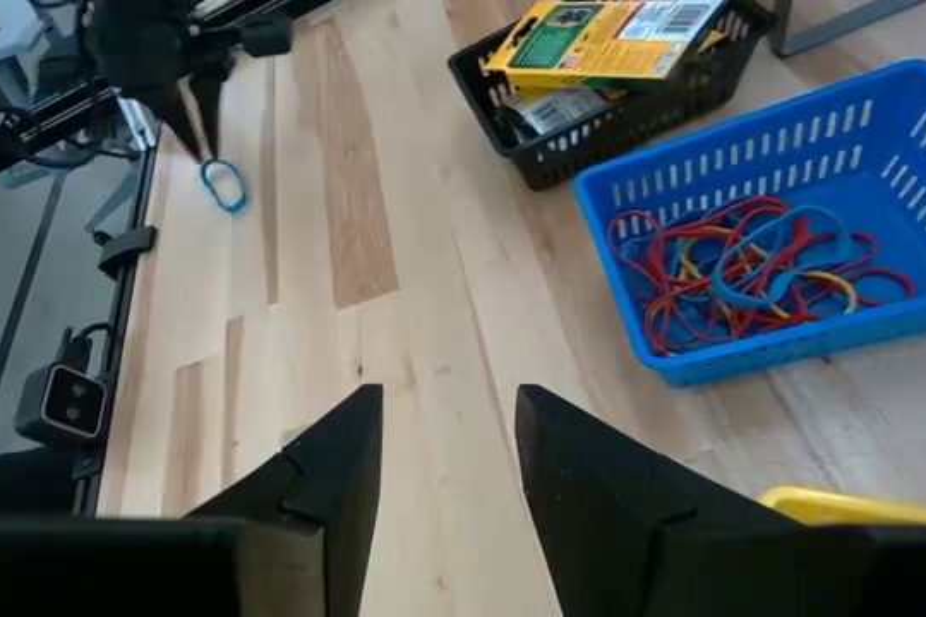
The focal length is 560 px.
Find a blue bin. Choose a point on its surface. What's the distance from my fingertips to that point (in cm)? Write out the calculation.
Where the fingertips would meet: at (451, 406), depth ~ 10.9 cm
Blue bin: at (839, 151), depth ~ 27.0 cm
Ahead = object depth - fingertip depth = 27.0 - 10.9 = 16.1 cm
Right of the fingertips ~ 20.6 cm
Down from the fingertips ~ -9.7 cm
Total distance = sqrt(ahead**2 + right**2 + down**2) = sqrt(16.1**2 + 20.6**2 + (-9.7)**2) = 27.9 cm
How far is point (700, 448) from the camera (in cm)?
24.8
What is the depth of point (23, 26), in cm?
122.9
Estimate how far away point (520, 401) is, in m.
0.101
